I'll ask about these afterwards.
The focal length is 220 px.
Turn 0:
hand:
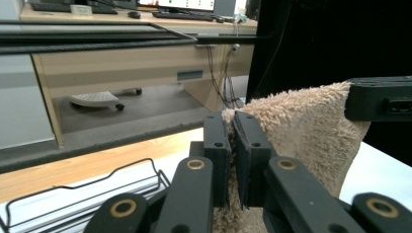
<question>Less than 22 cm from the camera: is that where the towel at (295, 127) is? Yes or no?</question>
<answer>yes</answer>
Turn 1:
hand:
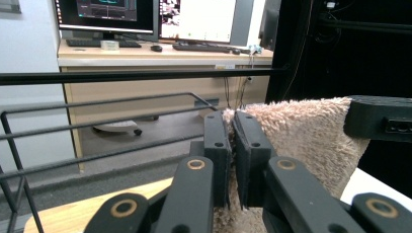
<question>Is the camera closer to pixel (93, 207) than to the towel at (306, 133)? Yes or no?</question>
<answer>no</answer>
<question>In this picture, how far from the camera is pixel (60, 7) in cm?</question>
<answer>132.2 cm</answer>
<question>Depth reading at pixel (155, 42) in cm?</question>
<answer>167.6 cm</answer>
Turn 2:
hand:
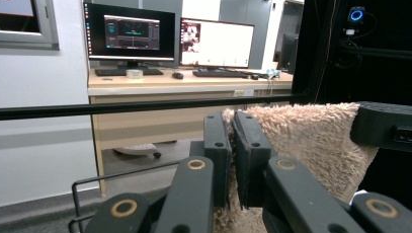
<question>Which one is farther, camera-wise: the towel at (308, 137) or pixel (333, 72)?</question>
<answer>pixel (333, 72)</answer>
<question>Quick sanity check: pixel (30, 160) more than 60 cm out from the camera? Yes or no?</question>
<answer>yes</answer>
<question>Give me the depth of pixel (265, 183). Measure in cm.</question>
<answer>7.5 cm</answer>
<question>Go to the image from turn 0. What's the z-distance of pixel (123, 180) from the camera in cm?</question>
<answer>38.7 cm</answer>
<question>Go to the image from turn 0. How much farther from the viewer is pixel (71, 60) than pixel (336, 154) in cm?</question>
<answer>103.5 cm</answer>
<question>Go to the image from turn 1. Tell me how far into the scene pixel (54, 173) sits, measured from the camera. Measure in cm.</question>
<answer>129.1 cm</answer>
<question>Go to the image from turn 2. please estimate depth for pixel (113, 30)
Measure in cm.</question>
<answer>147.3 cm</answer>
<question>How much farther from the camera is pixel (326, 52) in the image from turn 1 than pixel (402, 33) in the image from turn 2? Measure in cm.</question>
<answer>28.3 cm</answer>
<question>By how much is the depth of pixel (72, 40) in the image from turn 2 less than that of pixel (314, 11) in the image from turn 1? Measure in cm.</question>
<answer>26.9 cm</answer>
